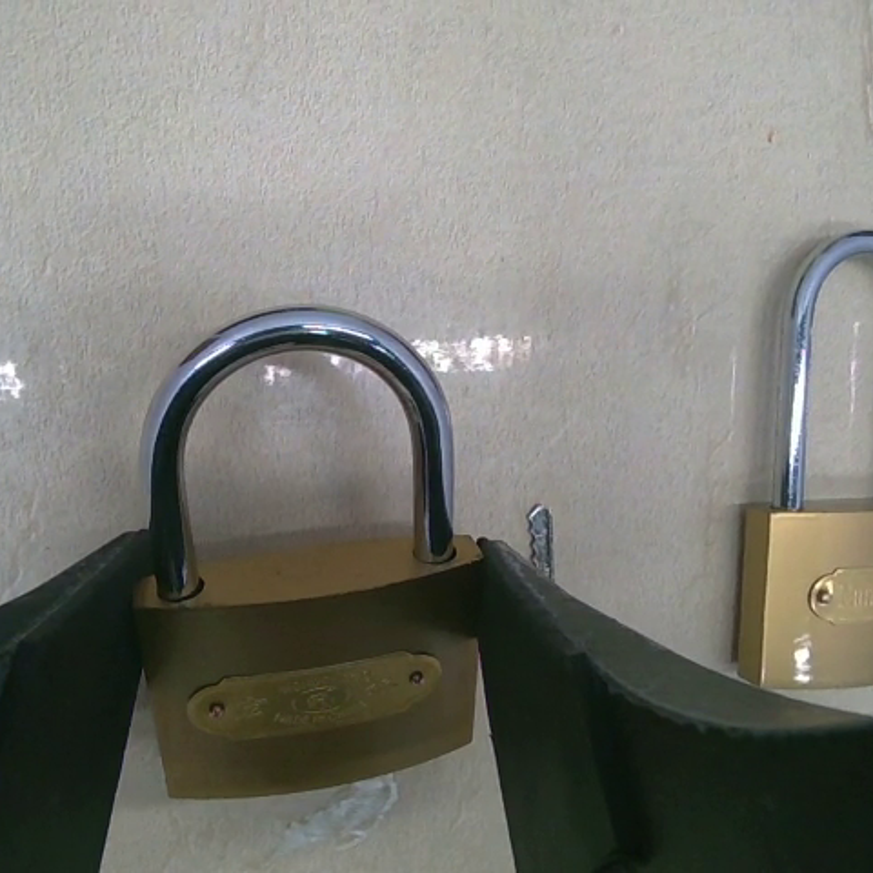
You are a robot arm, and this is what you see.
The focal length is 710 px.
Query: Need depth of the brass padlock @ (832, 568) from the camera.
Result: 17.3 cm
Query: does the gripper need to shift right to line up with the brass padlock @ (832, 568)
Reply YES or NO.
Result: YES
Query: How far in the gripper's pointing direction does the shackle @ (317, 328) lie beyond the fingertips?
Result: 1.0 cm
